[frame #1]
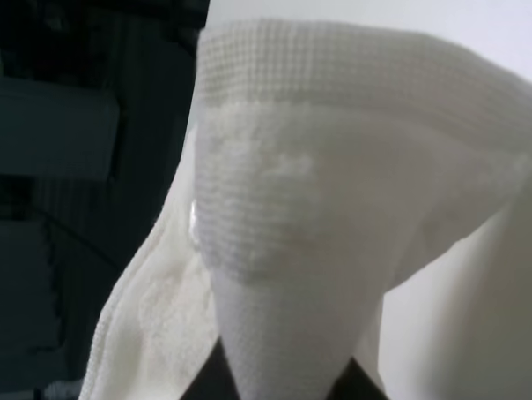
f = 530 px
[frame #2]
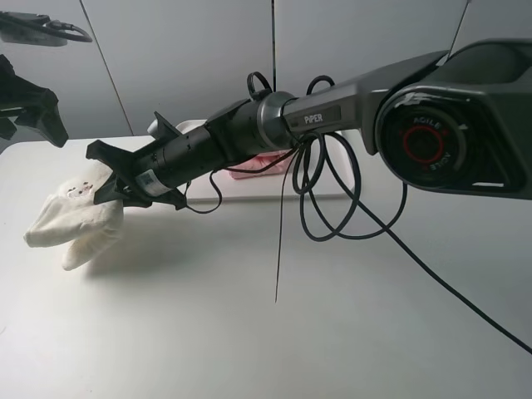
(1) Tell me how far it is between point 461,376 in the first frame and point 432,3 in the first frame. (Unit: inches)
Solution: It comes to 5.3 in.
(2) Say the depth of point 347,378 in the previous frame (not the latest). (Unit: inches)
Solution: 3.6 in from the camera.
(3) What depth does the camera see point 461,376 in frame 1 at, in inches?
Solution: The depth is 7.5 in.
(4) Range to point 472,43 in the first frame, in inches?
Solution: It's 7.3 in away.
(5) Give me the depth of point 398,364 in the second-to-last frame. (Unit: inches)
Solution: 8.6 in, roughly.
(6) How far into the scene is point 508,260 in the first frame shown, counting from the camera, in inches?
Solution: Somewhere near 6.8 in.
